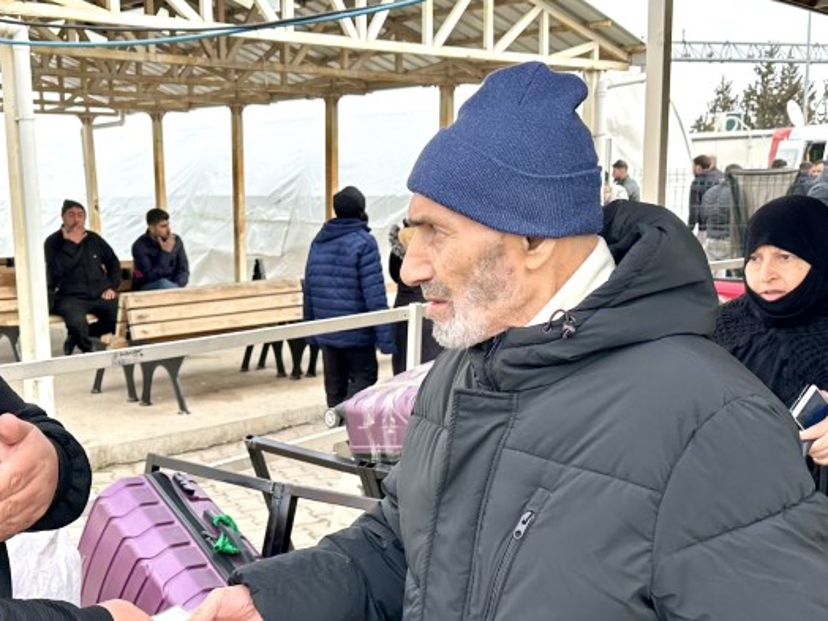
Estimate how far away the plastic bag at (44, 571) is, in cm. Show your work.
Opposite edges: (9, 566), (81, 566)
Physical size ≈ 20.0 cm
Apparent size = 81 - 9 = 72 px
Focal length ≈ 1070 px
Depth = focal length × physical size / apparent size = 1070 × 20.0 / 72 = 297.2 cm
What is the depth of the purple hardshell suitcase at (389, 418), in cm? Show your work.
Opposite edges: (422, 363), (386, 462)
Physical size ≈ 32.3 cm
Apparent size = √((422 - 386)² + (462 - 363)²) = 105 px
Depth = focal length × physical size / apparent size = 1070 × 32.3 / 105 = 329.2 cm
